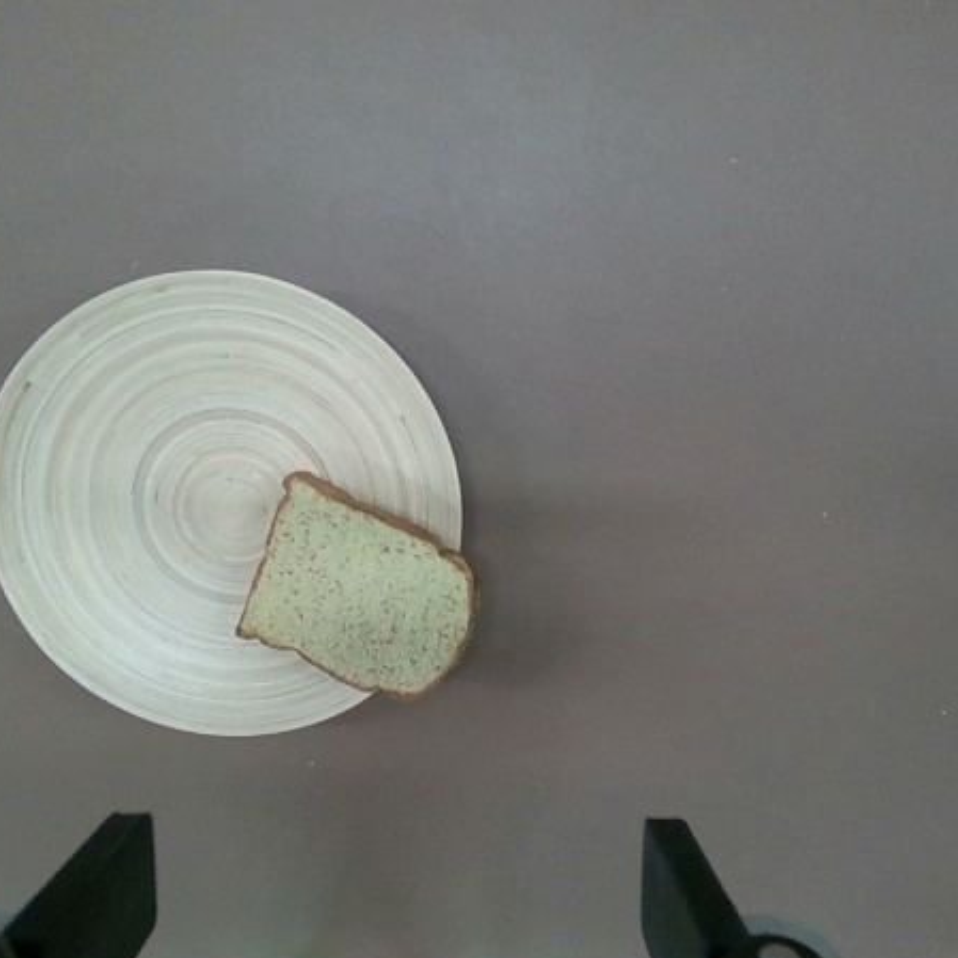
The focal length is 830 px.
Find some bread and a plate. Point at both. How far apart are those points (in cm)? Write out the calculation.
Bread: at (355, 592), depth ≈ 51.7 cm
Plate: at (146, 432), depth ≈ 52.3 cm
Offset across the image ≈ 16.7 cm
Depth offset = 52.3 − 51.7 = 0.6 cm
Distance = √(offset across the image² + depth offset²) = √(16.7² + 0.6²) = 16.7 cm
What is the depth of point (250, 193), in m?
0.501
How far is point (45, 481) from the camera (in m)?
0.519
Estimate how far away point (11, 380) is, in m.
0.487
